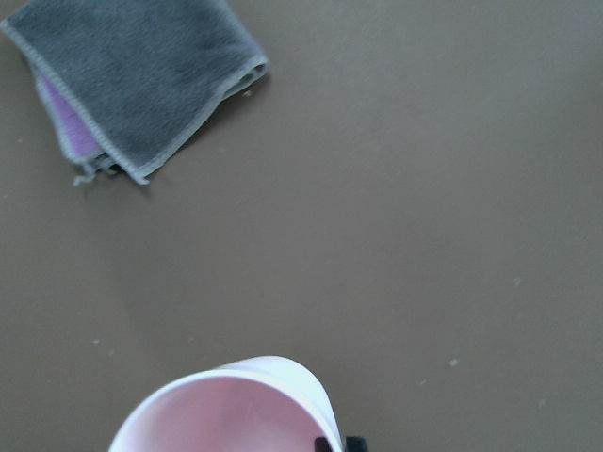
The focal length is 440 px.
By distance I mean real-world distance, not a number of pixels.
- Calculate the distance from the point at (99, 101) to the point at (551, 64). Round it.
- They're about 26cm apart.
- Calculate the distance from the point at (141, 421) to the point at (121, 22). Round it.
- They're about 22cm apart.
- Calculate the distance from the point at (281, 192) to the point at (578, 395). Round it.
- They're about 19cm apart.
